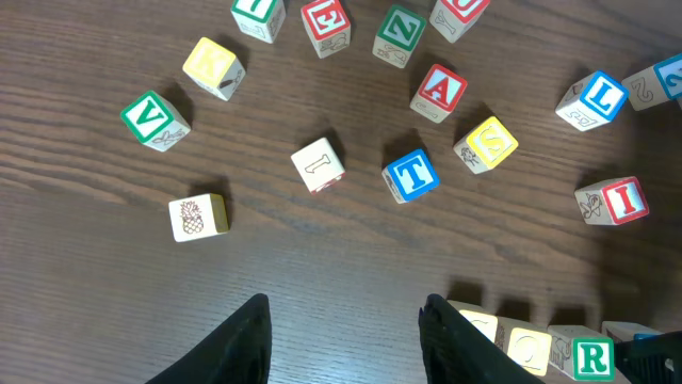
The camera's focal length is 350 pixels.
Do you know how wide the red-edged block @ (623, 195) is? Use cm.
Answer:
about 3.0 cm
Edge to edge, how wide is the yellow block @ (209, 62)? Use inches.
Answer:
about 1.2 in
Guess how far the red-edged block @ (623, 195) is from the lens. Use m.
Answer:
about 0.256 m
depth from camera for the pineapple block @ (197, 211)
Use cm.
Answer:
about 24.7 cm
